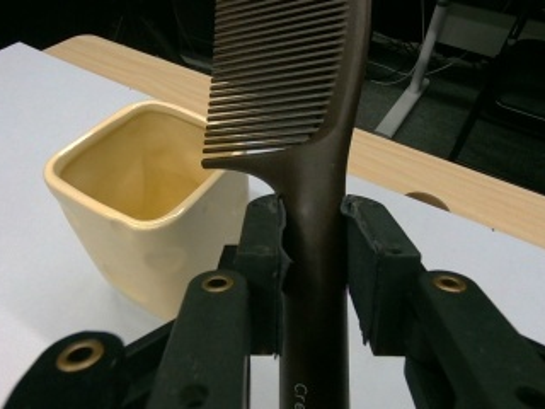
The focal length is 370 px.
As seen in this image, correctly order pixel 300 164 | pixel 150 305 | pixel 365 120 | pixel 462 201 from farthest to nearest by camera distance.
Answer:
pixel 365 120 → pixel 462 201 → pixel 150 305 → pixel 300 164

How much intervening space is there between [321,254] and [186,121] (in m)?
0.151

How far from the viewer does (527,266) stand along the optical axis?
0.901ft

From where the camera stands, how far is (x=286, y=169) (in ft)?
0.318

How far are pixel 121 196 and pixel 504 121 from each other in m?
0.982

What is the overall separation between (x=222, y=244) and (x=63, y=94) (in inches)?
12.81

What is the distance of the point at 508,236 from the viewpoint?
291mm

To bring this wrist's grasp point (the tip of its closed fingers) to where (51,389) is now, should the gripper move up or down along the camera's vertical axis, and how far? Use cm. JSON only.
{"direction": "down", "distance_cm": 1.7}

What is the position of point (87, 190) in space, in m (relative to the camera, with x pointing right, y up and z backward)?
(-0.104, 0.008, -0.211)

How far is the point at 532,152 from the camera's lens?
1.374 metres

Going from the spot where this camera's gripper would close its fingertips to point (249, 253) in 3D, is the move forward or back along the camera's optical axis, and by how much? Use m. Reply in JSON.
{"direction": "back", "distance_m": 0.037}

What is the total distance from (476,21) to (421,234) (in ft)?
4.409

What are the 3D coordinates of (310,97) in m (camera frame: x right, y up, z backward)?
(0.010, 0.028, -0.099)

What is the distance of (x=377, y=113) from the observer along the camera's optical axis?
1532mm

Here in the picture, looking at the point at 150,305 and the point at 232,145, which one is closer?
the point at 232,145

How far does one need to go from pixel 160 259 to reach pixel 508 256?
0.846 ft

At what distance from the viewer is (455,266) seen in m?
0.274

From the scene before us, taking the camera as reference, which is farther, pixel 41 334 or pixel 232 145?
pixel 41 334

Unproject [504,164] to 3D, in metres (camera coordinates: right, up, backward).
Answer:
(0.853, 0.147, -1.329)

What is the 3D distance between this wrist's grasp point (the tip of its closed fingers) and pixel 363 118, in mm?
1487

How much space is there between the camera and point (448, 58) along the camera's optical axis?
1.645 metres

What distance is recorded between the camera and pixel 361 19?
0.098m

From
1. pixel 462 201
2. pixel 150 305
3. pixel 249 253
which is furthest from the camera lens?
pixel 462 201

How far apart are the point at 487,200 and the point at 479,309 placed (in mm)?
337

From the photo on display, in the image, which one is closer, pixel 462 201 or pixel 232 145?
pixel 232 145

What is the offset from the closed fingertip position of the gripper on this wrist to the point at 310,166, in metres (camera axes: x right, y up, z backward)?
(-0.002, 0.018, 0.017)

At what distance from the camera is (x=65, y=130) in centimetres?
37.5
